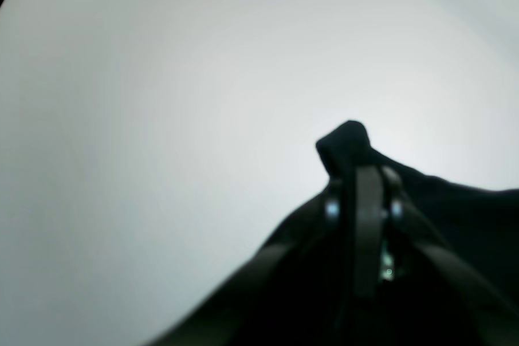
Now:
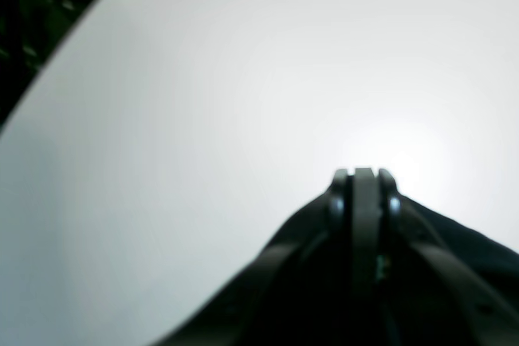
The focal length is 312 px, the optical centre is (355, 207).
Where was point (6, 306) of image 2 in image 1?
out of view
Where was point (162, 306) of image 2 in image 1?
out of view
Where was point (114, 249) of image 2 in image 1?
out of view
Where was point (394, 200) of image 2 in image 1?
on the gripper
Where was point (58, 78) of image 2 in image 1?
out of view
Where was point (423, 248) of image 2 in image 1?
on the gripper
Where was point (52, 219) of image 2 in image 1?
out of view
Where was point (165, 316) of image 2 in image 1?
out of view
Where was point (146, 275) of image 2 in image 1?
out of view
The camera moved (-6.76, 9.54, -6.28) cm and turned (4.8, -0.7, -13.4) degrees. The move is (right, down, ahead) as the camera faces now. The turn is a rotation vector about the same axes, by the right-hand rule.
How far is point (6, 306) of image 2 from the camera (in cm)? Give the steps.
In image 1: out of view, so can't triangulate
Estimated depth ≈ 16.7 cm
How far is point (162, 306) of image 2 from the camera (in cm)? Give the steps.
In image 1: out of view, so can't triangulate
Estimated depth ≈ 16.9 cm
